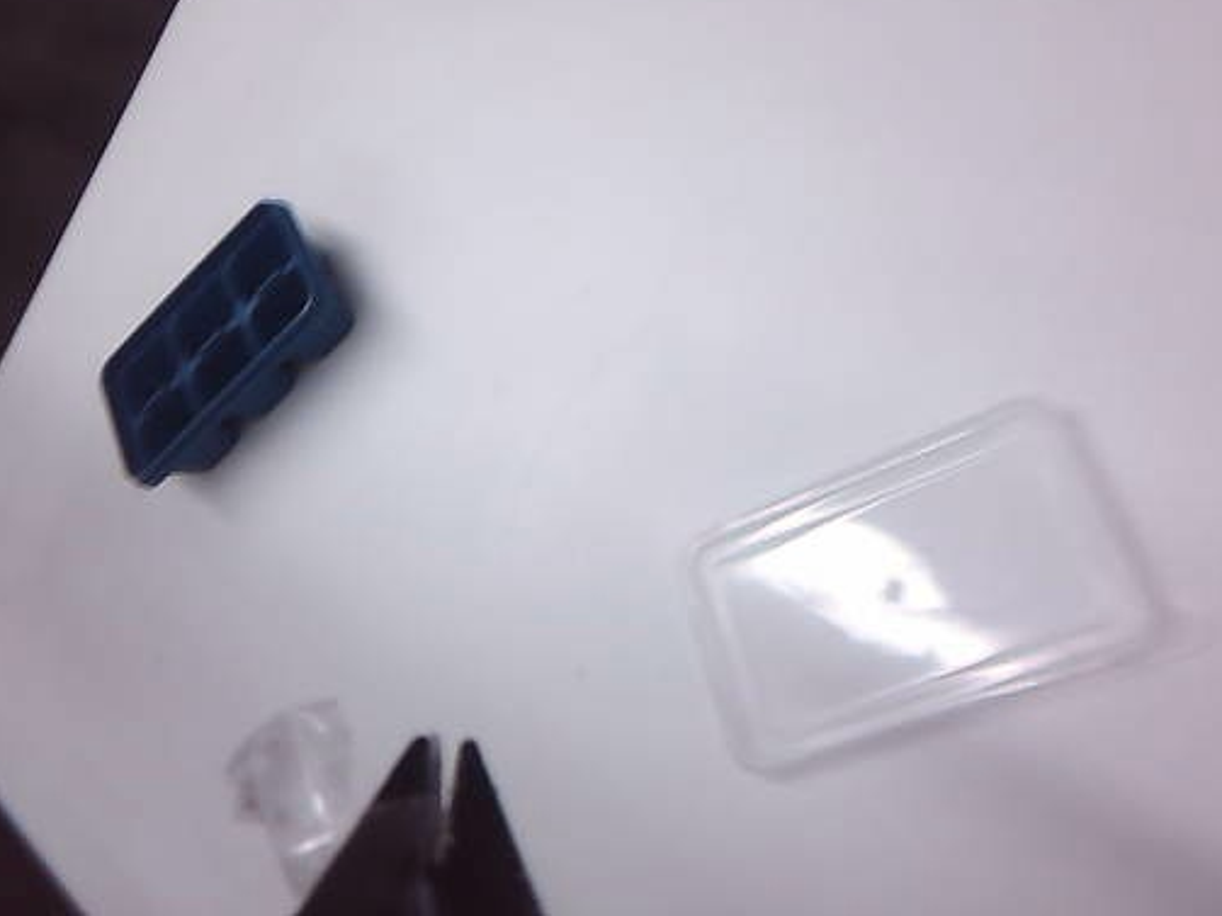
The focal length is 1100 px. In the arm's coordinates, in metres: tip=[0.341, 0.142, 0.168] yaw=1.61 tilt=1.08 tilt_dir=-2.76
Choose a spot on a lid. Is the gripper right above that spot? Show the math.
Lid: pixel (926, 577)
Spot straight below the gripper: (1014, 822)
Offset right in the image ~ -0.013 m
Offset up in the image ~ 0.059 m
Image right, in the arm's axes = (cos(yaw), sin(yaw)) = (cos(1.61), sin(1.61)) = (-0.039, 0.999)
Image up, in the arm's axes = (-sin(yaw), cos(yaw)) = (-0.999, -0.039)
Move = offset right * image right + offset up * image up = -0.013 * (-0.039, 0.999) + 0.059 * (-0.999, -0.039) = (-0.058, -0.015) m
Target = tip + move = (0.341, 0.142) + (-0.058, -0.015) = (0.283, 0.127) m
Distance to move = sqrt((-0.058)**2 + (-0.015)**2) = 0.060 m
Lined up (within 0.02 m)? 0.060 >= 0.02, so no
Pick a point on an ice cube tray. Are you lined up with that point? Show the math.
Ice cube tray: pixel (227, 343)
Spot straight below the gripper: (1014, 822)
Offset right in the image ~ -0.265 m
Offset up in the image ~ 0.170 m
Image right, in the arm's axes = (cos(yaw), sin(yaw)) = (cos(1.61), sin(1.61)) = (-0.039, 0.999)
Image up, in the arm's axes = (-sin(yaw), cos(yaw)) = (-0.999, -0.039)
Move = offset right * image right + offset up * image up = -0.265 * (-0.039, 0.999) + 0.170 * (-0.999, -0.039) = (-0.159, -0.271) m
Target = tip + move = (0.341, 0.142) + (-0.159, -0.271) = (0.182, -0.129) m
Distance to move = sqrt((-0.159)**2 + (-0.271)**2) = 0.314 m
Lined up (within 0.02 m)? 0.314 >= 0.02, so no
